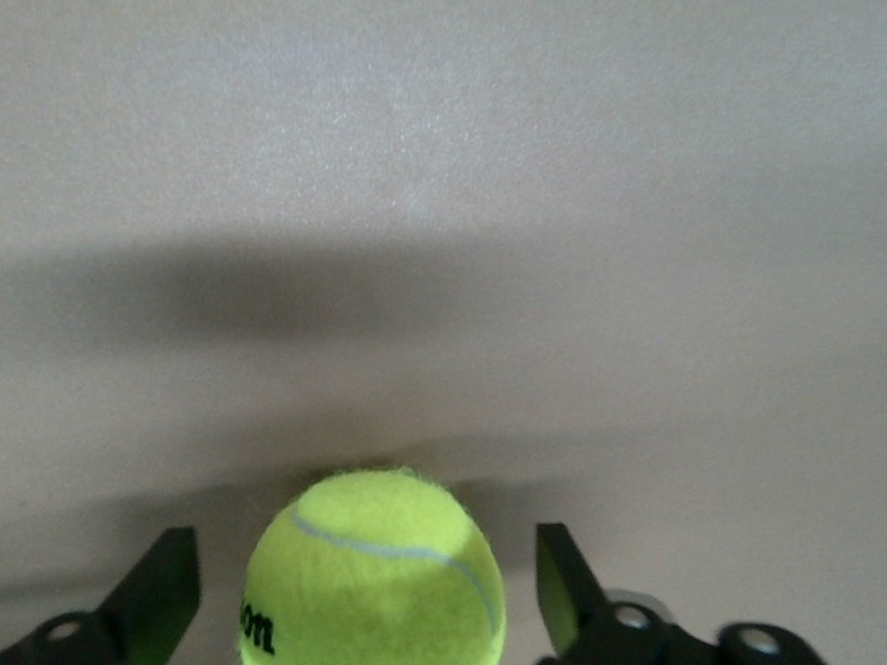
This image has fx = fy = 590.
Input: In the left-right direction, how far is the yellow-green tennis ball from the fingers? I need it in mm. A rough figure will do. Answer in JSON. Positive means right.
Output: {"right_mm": 4}
